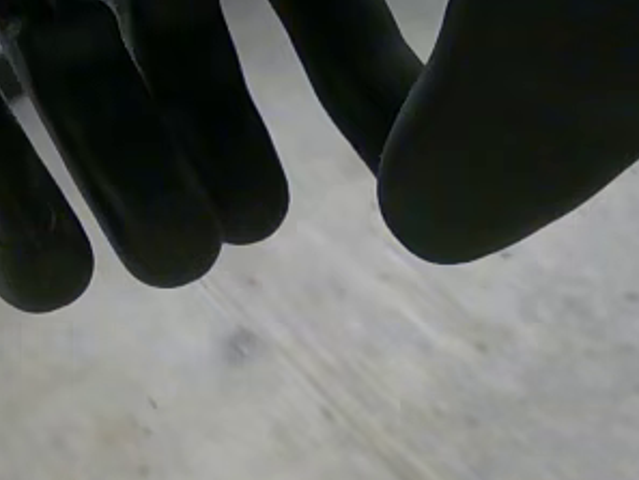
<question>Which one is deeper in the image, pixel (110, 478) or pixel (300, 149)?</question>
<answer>pixel (300, 149)</answer>
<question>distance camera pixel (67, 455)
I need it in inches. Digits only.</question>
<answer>28.5</answer>
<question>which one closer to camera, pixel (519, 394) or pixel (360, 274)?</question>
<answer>pixel (519, 394)</answer>
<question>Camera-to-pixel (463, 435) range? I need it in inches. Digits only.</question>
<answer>25.5</answer>
